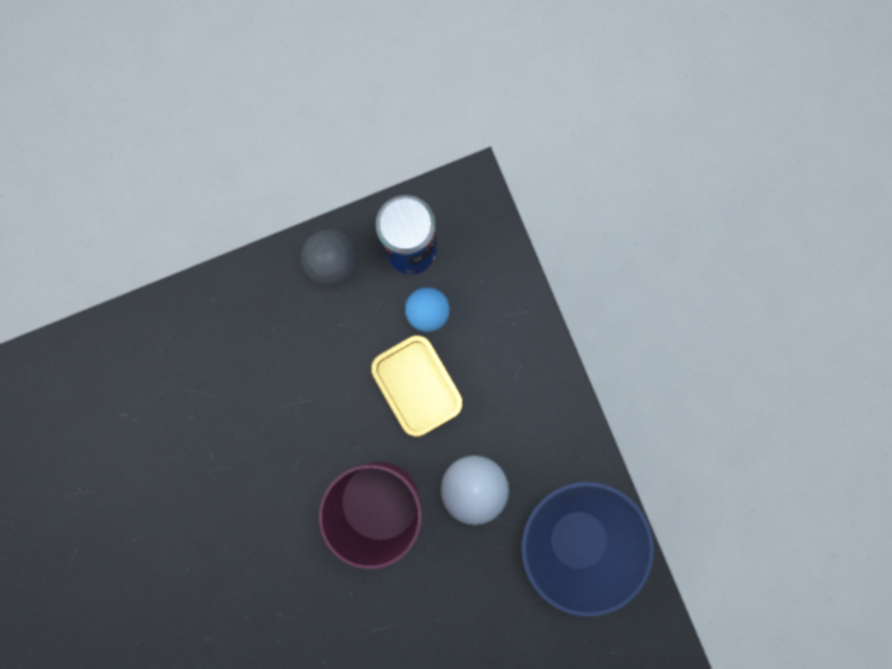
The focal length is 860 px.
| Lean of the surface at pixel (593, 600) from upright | 26 degrees |
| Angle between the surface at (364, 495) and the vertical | 90 degrees |
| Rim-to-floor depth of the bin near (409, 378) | 2.6 cm |
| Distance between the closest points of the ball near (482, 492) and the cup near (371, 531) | 2.1 cm |
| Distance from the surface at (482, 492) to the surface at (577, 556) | 13.4 cm |
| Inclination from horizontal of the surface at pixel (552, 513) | 53 degrees |
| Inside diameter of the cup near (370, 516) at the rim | 8.6 cm |
